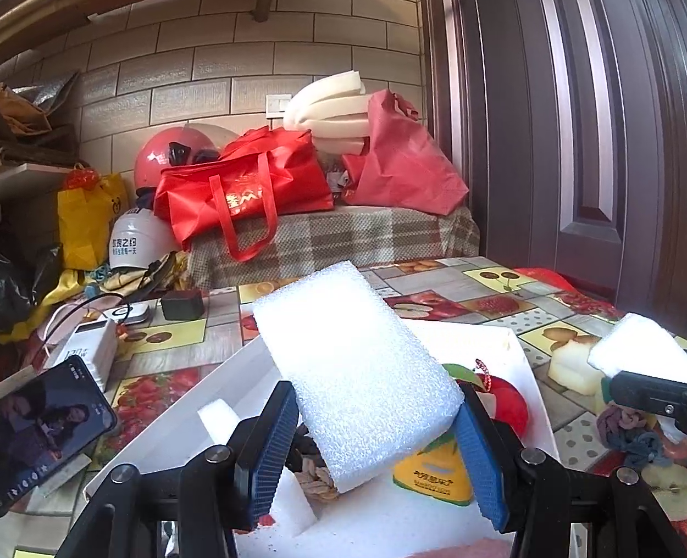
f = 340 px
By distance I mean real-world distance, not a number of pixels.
**Checking: how far is pixel (x=153, y=267) from pixel (x=505, y=182)?**
The 3D distance between pixel (x=153, y=267) and pixel (x=505, y=182) comes to 965 mm.

**Which is nearer to the camera, would you say: pixel (x=378, y=67) or pixel (x=505, y=182)?**
Depth-wise, of pixel (x=378, y=67) and pixel (x=505, y=182), the nearer is pixel (x=505, y=182).

**What's the camera's distance to pixel (x=386, y=273)?**
The depth of pixel (x=386, y=273) is 664 mm.

**Camera distance of pixel (x=493, y=271)?**
From the viewpoint of this photo, pixel (x=493, y=271) is 653 mm away.

**How far from the camera would you say pixel (x=153, y=267) is?**
Along the camera's viewing axis, pixel (x=153, y=267) is 755 mm out.

**Tell me how far into the scene pixel (x=125, y=137) sits, measured from the camera.**
Pixel (x=125, y=137) has a depth from the camera of 872 mm.

